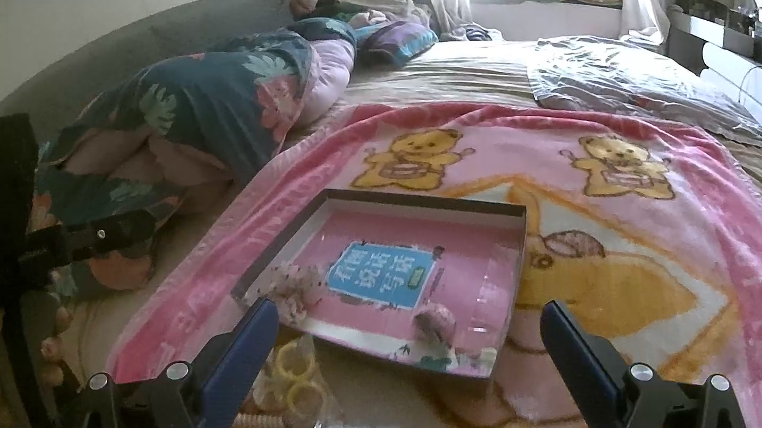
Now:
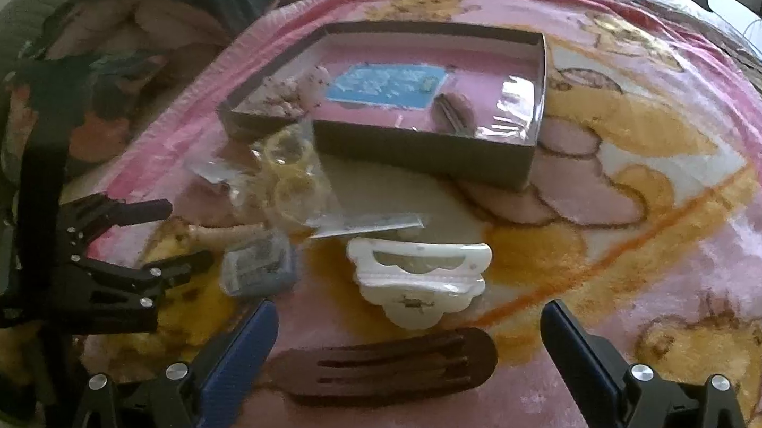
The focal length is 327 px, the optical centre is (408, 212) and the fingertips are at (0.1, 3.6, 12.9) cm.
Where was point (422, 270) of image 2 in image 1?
out of view
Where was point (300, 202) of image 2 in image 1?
[308, 405]
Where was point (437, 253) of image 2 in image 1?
out of view
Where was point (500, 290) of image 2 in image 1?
out of view
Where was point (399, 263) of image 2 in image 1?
out of view
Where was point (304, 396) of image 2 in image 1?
out of view
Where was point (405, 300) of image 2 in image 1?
out of view
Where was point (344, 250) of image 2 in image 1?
out of view
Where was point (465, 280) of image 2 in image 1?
out of view
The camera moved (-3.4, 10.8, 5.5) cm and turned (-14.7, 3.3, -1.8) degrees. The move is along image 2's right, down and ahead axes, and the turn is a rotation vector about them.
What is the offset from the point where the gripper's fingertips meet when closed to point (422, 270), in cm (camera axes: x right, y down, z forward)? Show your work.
Same point in image 1: out of view, so can't triangulate
Depth: about 16.3 cm
Right of the camera = (x - centre x) * depth / focal length = (422 - 408) * 16.3 / 327 = 0.7 cm
Down from the camera = (y - centre y) * depth / focal length = (270 - 212) * 16.3 / 327 = 2.9 cm
From the fingertips = (right, down, depth) - fingertips = (0.7, 2.9, 16.3) - (0.1, 3.6, 12.9) = (0.6, -0.7, 3.4) cm
Between the fingers? no
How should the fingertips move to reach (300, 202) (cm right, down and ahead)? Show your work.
Same point in image 1: (308, 405)
Lens distortion: too large to triangulate
Depth: about 21.3 cm
Right of the camera: about -7.4 cm
Down from the camera: about -0.7 cm
From the fingertips = (right, down, depth) - fingertips = (-7.4, -0.7, 21.3) - (0.1, 3.6, 12.9) = (-7.5, -4.3, 8.4) cm
Between the fingers? no
